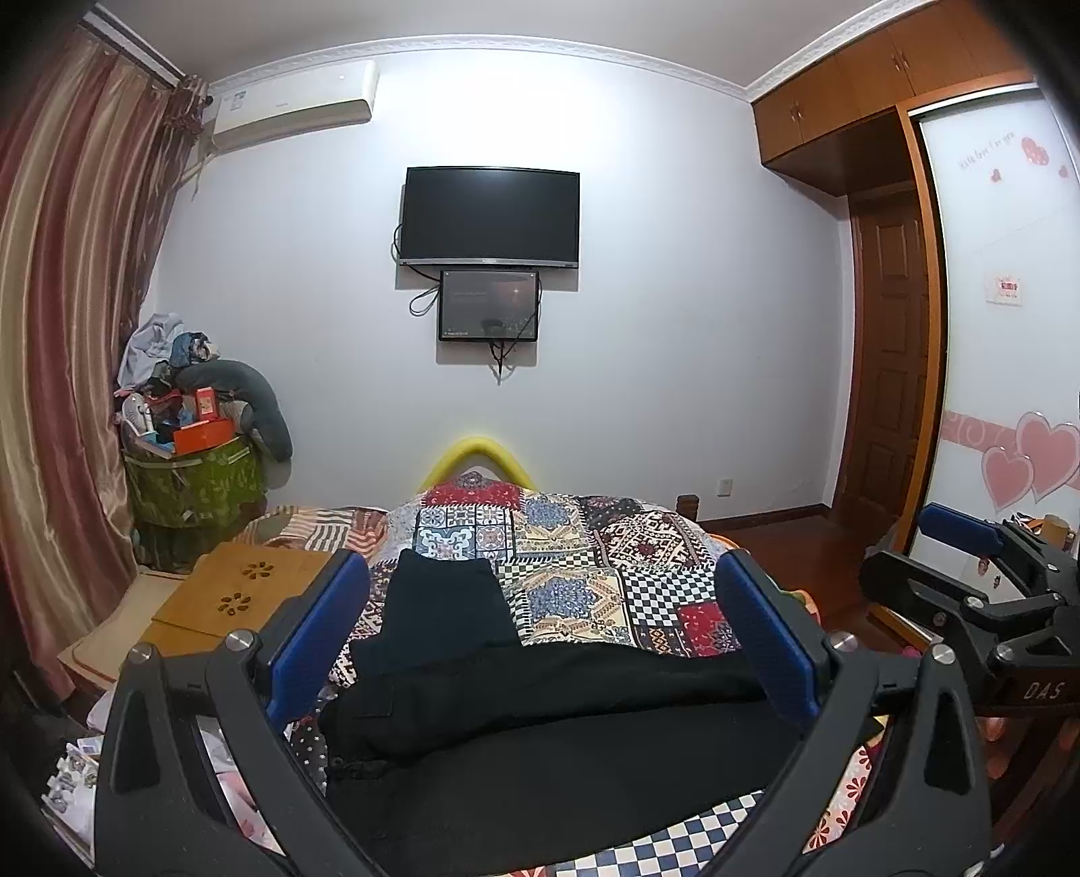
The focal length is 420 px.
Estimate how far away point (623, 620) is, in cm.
60.0
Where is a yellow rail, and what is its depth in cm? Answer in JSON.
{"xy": [473, 456], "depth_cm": 174.2}
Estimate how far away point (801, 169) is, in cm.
158.8
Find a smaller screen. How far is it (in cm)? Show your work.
Position in the image: (488, 305)
Opposite edges: (439, 305), (537, 306)
Span in pixels = sqrt((537 - 439)^2 + (306 - 305)^2) = 98 px
Real span ≈ 38.7 cm
Depth = focal length * real span / span in pixels = 420 * 38.7 / 98 = 165.9 cm
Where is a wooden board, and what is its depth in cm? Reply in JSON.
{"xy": [250, 594], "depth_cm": 64.1}
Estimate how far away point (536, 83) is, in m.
1.42
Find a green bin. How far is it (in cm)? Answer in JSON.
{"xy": [193, 479], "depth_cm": 112.2}
